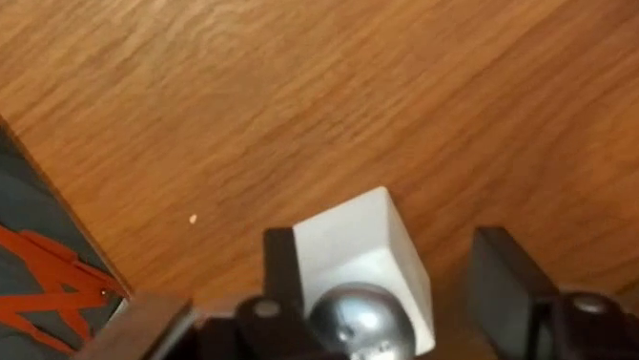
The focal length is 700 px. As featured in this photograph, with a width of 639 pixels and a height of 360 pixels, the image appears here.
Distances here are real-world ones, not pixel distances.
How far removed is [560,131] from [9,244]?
2.713 ft

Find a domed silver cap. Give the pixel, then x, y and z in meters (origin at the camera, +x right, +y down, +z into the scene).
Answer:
(360, 324), at (0.010, 0.035, 0.172)

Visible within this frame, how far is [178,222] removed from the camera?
0.233 metres

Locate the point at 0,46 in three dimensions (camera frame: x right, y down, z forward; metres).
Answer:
(-0.105, -0.044, 0.225)

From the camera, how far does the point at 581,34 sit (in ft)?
0.719

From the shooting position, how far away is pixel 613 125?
0.223 metres

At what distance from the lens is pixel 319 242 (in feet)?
0.664

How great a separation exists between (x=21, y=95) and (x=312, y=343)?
0.522ft

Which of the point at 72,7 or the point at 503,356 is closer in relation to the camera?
the point at 503,356

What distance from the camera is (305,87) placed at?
0.224m

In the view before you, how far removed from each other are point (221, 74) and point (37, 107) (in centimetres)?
6.3

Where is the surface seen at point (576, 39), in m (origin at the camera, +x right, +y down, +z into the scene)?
(0.077, -0.042, 0.219)

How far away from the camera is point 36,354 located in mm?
927

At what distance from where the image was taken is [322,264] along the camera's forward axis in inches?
7.22

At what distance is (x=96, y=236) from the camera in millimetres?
235

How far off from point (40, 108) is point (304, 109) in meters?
0.088
